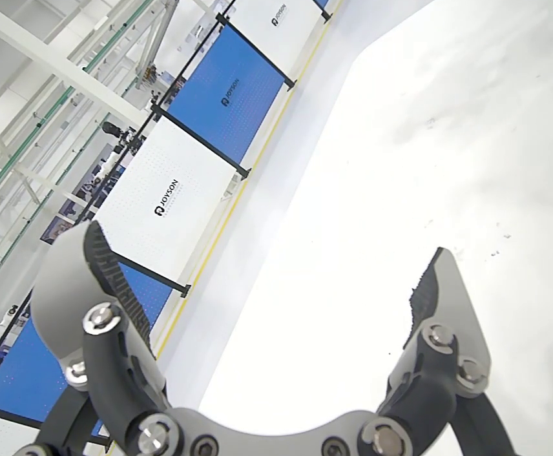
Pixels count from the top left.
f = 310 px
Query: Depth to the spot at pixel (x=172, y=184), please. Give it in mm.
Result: Estimated at 3019 millimetres.
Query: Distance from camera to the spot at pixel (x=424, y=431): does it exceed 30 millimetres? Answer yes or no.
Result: Yes.
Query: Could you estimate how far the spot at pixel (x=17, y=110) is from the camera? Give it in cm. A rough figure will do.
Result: The camera is 446 centimetres from the spot at pixel (x=17, y=110).
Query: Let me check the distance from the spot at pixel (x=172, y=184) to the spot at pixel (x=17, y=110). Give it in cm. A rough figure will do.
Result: approx 354 centimetres
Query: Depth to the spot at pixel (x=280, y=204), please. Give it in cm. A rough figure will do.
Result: Approximately 247 centimetres.
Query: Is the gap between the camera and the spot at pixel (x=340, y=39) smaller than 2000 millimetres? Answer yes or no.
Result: No.
